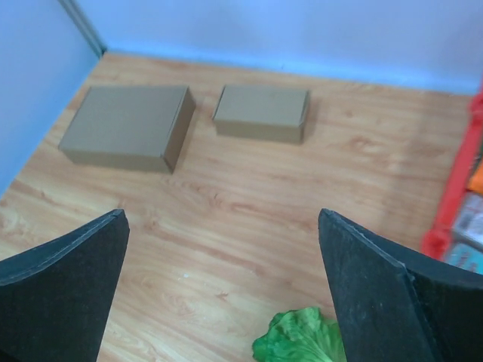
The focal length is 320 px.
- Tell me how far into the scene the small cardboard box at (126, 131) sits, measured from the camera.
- Roughly 68.2 cm.
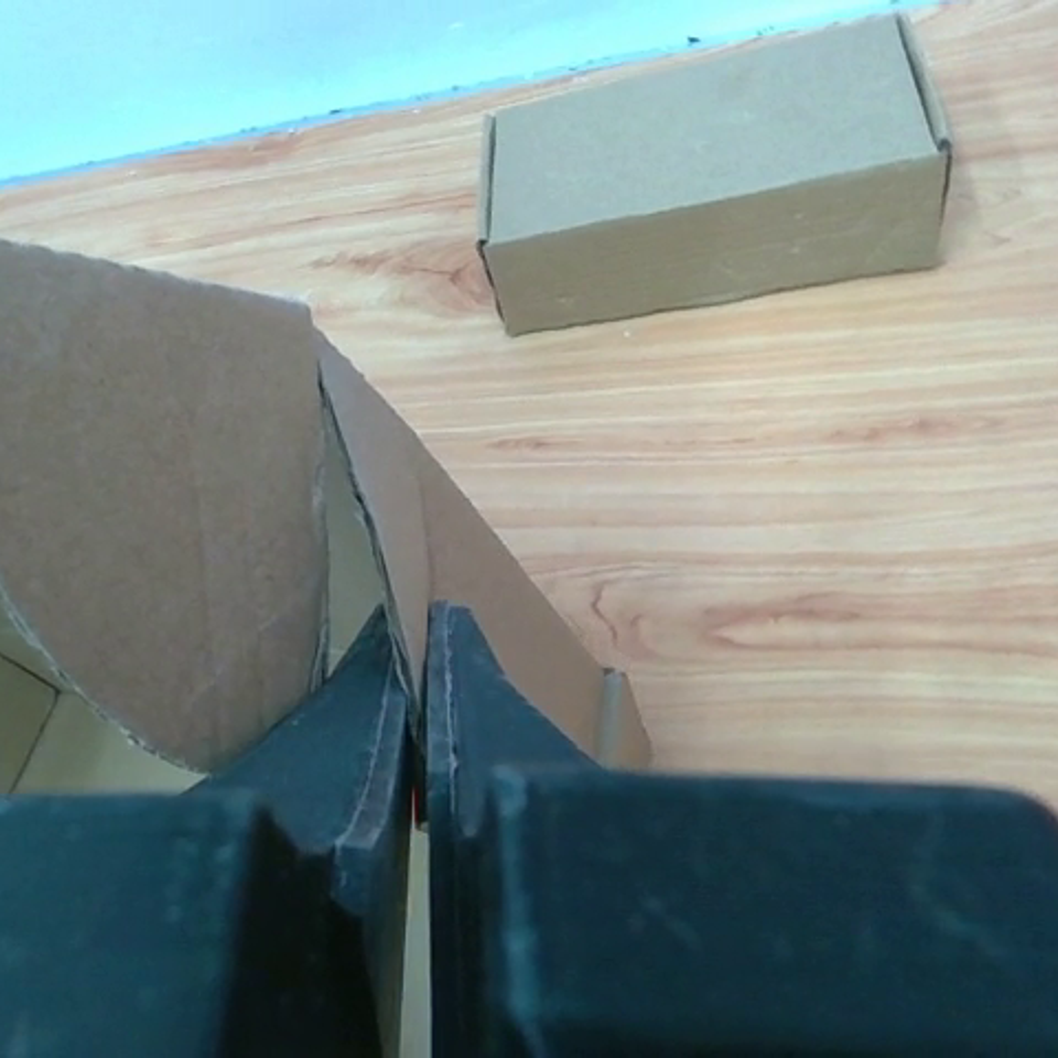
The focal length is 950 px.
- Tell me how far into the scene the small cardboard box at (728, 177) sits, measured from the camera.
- Roughly 37.2 cm.
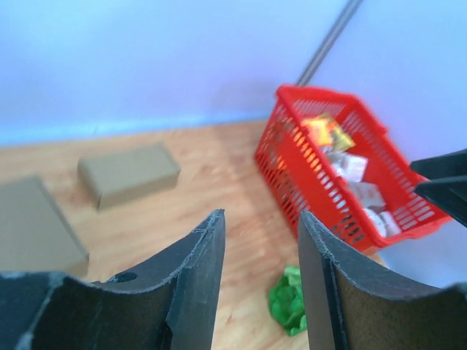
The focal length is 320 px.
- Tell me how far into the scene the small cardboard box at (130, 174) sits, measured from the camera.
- Roughly 64.5 cm.
